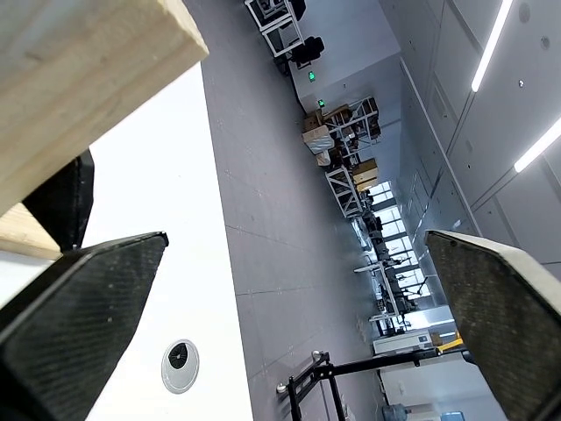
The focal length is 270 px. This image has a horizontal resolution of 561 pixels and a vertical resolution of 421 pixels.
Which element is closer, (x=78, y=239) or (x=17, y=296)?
(x=17, y=296)

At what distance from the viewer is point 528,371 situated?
0.184ft

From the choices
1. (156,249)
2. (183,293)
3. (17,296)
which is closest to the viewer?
(17,296)

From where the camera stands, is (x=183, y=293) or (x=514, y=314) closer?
(x=514, y=314)

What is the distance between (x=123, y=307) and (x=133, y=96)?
2.22 inches

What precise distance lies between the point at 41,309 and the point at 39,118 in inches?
1.62

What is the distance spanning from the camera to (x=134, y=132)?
382 millimetres

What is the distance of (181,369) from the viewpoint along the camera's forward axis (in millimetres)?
327

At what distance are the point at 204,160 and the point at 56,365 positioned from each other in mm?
516

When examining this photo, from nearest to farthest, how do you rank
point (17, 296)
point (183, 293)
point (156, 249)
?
point (17, 296) < point (156, 249) < point (183, 293)

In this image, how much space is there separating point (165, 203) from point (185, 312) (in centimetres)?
15.9

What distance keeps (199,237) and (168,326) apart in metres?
0.151

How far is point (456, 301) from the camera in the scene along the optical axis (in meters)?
0.081

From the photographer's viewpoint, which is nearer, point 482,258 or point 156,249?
point 482,258

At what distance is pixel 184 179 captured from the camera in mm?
453

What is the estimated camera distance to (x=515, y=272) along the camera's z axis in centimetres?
5.8

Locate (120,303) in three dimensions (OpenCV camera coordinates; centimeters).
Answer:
(-4.6, 2.1, 7.1)

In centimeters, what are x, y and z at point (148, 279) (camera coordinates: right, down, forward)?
(-4.6, 1.8, 8.5)

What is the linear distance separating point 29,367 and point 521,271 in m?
0.098

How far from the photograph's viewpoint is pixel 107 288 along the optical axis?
0.217ft

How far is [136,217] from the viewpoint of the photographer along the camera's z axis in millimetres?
339

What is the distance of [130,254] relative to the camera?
0.075 metres

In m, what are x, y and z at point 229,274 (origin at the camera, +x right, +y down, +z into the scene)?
(-0.111, 0.090, 0.477)
